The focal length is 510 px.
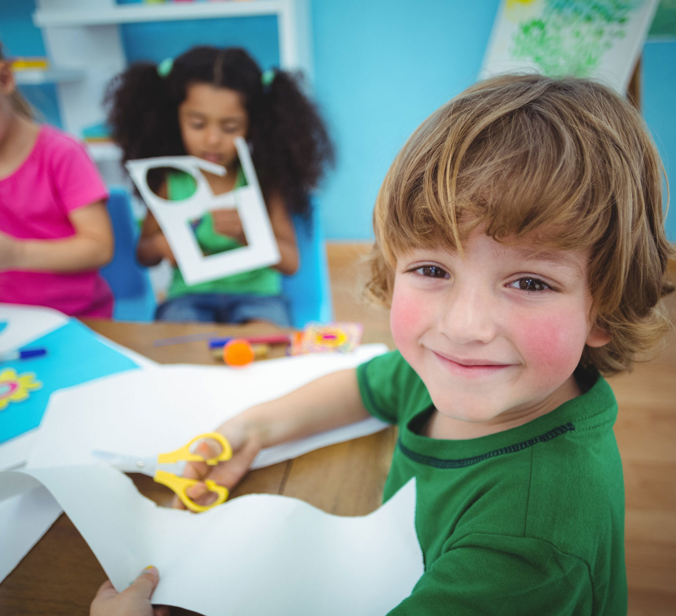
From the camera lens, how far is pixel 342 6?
1.91 meters

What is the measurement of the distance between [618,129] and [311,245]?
78cm

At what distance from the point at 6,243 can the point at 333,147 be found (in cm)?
68

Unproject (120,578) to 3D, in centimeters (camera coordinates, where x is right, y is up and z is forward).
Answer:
(-16, -20, 38)

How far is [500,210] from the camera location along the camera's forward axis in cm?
33

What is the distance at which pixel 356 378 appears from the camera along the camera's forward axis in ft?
1.86

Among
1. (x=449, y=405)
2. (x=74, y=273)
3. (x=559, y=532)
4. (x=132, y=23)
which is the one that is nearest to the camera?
(x=559, y=532)

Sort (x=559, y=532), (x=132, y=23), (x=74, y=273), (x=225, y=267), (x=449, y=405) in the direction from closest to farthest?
(x=559, y=532), (x=449, y=405), (x=225, y=267), (x=74, y=273), (x=132, y=23)

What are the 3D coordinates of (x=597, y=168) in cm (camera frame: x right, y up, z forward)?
(17, 9, 33)

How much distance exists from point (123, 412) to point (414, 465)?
0.32 meters

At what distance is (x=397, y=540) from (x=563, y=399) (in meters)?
0.18

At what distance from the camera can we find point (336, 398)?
54cm

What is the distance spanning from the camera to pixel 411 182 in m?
0.39

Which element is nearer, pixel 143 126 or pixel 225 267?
pixel 225 267

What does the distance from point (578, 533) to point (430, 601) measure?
0.10 m

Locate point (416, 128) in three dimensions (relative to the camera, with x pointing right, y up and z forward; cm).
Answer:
(6, 14, 41)

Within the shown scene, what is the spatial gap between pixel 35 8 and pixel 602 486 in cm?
230

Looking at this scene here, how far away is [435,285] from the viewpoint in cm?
38

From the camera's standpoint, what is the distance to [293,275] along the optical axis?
3.70 ft

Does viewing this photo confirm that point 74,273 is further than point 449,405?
Yes

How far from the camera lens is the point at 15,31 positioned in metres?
1.89

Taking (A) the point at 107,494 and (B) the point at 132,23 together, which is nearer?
(A) the point at 107,494

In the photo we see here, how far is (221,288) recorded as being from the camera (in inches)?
43.5
